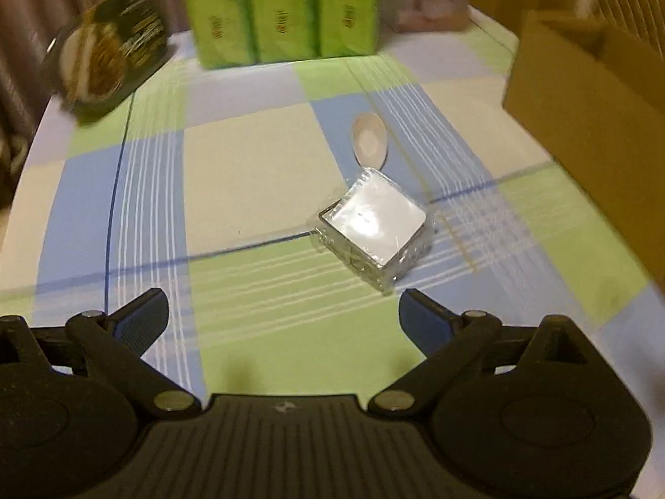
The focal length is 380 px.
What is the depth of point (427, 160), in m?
0.35
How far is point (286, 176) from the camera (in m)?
0.35
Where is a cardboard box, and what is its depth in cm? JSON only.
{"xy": [605, 143], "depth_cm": 26.2}
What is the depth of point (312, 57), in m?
0.49
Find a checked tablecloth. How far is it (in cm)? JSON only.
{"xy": [242, 163], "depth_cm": 36.2}
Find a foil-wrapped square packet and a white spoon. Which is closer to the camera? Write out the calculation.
Foil-wrapped square packet: at (373, 229), depth ≈ 26.8 cm
White spoon: at (369, 139), depth ≈ 35.2 cm
Compare the depths: 26.8 < 35.2
Answer: foil-wrapped square packet
